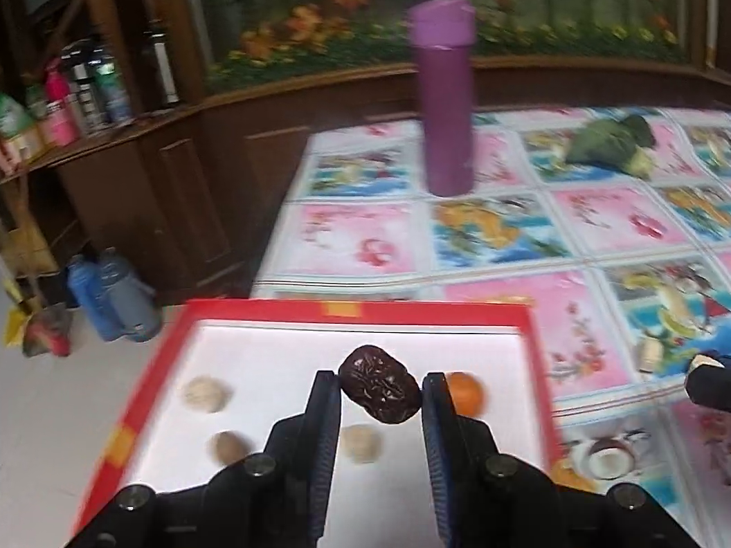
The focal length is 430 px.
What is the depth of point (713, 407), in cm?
14.4
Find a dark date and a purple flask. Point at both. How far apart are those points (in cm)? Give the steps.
Dark date: at (371, 375), depth ≈ 11.9 cm
Purple flask: at (440, 25), depth ≈ 36.2 cm
Gap in the image plane ≈ 27.6 cm
Depth gap = 36.2 − 11.9 = 24.3 cm
Total distance = √(gap in the image plane² + depth gap²) = √(27.6² + 24.3²) = 36.8 cm
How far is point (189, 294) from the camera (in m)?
1.566
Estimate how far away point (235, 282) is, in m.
1.647
